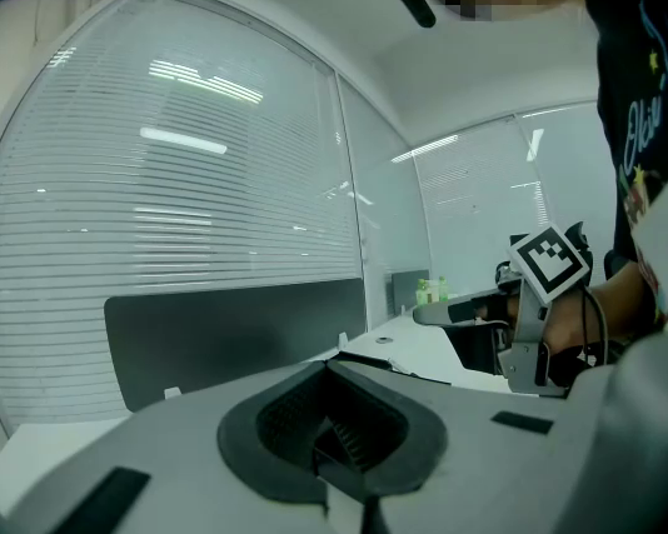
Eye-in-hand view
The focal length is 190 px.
Looking at point column 402, row 269 and point column 218, row 184, what sits nearer the lens is point column 218, row 184.
The distance of point column 220, row 282 from point column 294, row 125 is about 660 mm.
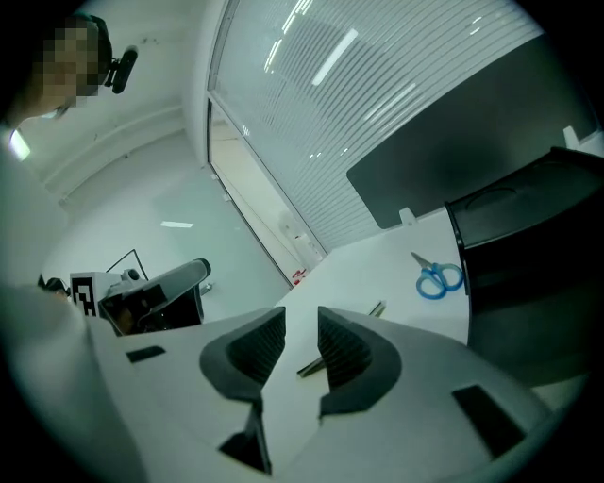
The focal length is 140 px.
Looking at point column 394, row 235 and point column 206, row 214, what sits nearer the lens is point column 394, row 235.
The distance of point column 206, row 214 from point column 242, row 158 is about 1124 mm.
